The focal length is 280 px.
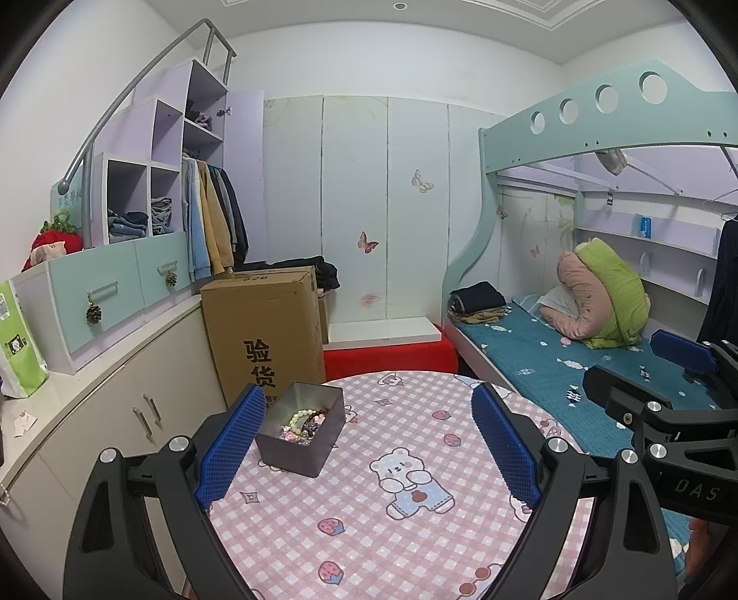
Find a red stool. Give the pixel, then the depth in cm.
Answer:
(390, 357), 154.0 cm

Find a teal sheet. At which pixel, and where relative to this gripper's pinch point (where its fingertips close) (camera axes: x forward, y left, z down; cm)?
(553, 364), offset (97.6, -84.3, 21.8)

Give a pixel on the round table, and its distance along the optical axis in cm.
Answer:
[396,544], 24.2 cm

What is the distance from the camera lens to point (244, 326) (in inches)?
40.67

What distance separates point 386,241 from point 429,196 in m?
0.397

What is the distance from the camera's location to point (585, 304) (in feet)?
4.069

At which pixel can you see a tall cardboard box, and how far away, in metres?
[265, 323], 1.036 metres

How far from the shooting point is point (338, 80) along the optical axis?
1362 millimetres

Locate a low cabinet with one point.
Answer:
(115,393)

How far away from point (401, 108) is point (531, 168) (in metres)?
0.968

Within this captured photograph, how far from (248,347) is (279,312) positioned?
0.682 feet

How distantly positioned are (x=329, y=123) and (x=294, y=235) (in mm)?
738

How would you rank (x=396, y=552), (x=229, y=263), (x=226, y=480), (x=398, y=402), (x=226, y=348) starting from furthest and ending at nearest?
(x=229, y=263) > (x=226, y=348) > (x=398, y=402) > (x=396, y=552) > (x=226, y=480)

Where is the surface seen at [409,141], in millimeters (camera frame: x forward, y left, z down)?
(1538, -240, -1036)

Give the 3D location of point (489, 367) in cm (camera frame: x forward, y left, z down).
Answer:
(122.9, -55.1, 26.7)

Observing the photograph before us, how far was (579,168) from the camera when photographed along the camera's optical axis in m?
1.581

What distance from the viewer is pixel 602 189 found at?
1425 mm

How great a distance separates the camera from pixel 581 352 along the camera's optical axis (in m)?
1.171

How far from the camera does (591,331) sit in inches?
47.13

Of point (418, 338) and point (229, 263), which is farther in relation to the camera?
point (418, 338)

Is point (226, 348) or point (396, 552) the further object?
point (226, 348)

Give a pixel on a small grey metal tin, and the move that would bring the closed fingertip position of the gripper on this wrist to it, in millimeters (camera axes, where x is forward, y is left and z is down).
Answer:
[302,431], offset (298, 111, 165)

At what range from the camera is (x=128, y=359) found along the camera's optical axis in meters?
0.556
